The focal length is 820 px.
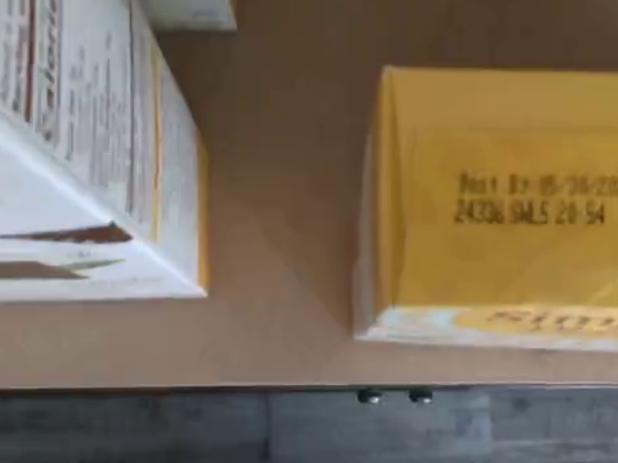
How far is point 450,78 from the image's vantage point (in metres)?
0.149

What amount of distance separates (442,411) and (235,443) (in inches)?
9.63

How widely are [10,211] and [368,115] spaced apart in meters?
0.170

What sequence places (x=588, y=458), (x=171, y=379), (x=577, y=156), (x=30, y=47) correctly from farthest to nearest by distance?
1. (x=588, y=458)
2. (x=171, y=379)
3. (x=577, y=156)
4. (x=30, y=47)

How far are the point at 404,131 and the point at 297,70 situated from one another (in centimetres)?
15.0

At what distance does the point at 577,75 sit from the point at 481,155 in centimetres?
2.5

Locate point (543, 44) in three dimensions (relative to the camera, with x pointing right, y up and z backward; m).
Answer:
(0.082, 0.066, -0.290)

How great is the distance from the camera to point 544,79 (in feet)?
0.490

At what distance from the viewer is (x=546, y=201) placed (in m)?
0.143

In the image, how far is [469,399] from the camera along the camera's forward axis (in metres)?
0.963

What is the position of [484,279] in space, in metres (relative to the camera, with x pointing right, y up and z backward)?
(0.030, -0.008, -0.141)

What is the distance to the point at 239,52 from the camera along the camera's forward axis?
0.290 metres

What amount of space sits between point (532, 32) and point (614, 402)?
77.7 centimetres

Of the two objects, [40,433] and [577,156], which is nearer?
[577,156]

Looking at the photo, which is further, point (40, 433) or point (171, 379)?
point (40, 433)

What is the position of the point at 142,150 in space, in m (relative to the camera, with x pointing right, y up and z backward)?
(-0.034, 0.017, -0.172)

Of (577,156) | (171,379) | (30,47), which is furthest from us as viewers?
(171,379)

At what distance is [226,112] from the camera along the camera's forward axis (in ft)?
0.938

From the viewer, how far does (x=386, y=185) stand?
0.148m

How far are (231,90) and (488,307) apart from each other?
0.167 meters

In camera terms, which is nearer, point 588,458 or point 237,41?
point 237,41

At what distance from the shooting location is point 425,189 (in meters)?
0.142

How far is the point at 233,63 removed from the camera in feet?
0.949
